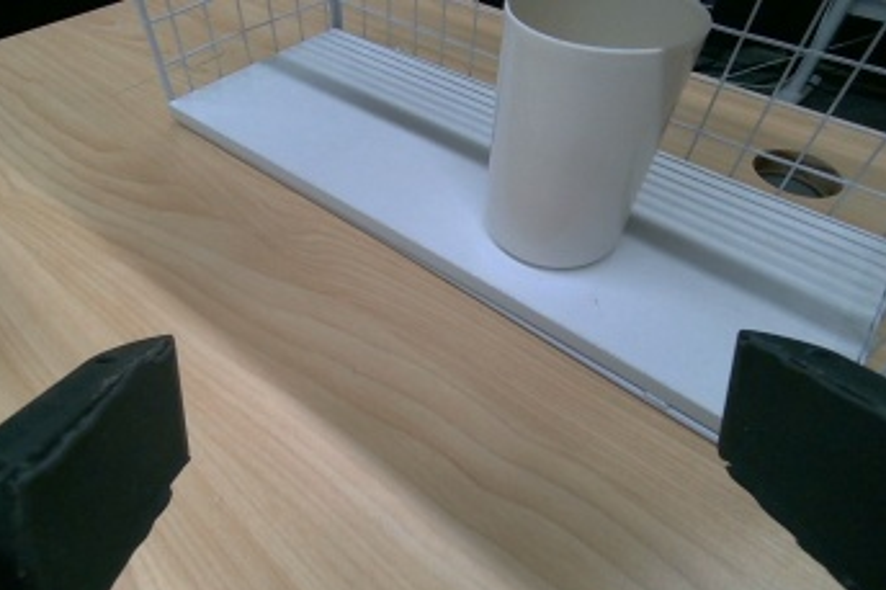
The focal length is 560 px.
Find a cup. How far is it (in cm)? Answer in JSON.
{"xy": [596, 55], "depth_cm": 18.0}
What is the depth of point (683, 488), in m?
0.205
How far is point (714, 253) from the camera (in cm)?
26.5
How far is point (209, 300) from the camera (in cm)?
26.6
